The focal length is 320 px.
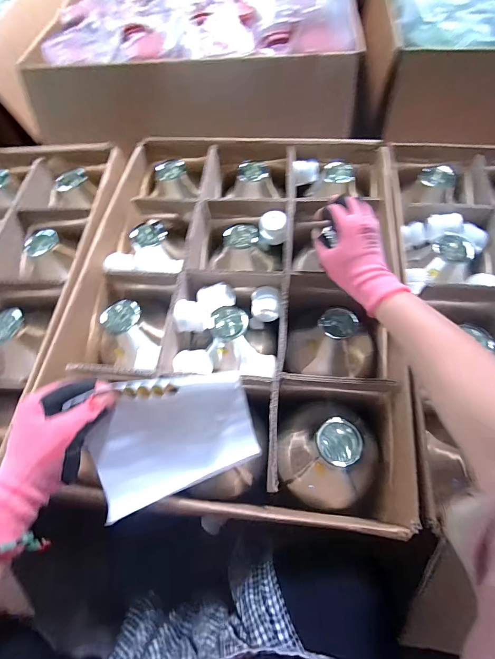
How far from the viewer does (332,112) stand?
0.634m

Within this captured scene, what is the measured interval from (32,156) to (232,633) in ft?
2.761

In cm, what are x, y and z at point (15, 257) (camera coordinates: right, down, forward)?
(-38.9, -12.0, 53.5)

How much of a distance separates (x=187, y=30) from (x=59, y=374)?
0.668m

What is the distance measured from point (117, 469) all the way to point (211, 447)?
9.7cm

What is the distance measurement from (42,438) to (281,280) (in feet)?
1.048

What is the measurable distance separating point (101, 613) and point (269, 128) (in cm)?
102.3

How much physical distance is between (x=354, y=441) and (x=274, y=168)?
453mm

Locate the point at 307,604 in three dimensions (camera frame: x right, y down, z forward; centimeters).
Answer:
(6.9, 31.6, 36.7)

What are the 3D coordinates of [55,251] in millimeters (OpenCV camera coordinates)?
(-313, -128, 522)

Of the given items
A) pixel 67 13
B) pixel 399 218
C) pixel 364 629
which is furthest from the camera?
pixel 67 13

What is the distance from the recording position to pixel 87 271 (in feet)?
1.555

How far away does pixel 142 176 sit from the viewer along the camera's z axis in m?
0.606

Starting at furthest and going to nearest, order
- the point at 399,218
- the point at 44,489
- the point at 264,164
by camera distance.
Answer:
the point at 264,164
the point at 399,218
the point at 44,489

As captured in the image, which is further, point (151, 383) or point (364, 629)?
point (364, 629)

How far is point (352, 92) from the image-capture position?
59.5cm

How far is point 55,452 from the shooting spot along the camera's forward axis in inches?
10.42

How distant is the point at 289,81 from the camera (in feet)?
2.060

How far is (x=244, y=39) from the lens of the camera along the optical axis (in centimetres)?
60.9

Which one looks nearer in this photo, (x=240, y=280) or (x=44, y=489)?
(x=44, y=489)

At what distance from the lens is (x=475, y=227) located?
48.7 centimetres

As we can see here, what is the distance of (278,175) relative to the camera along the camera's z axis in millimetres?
554

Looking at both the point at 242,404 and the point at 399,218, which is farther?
the point at 399,218
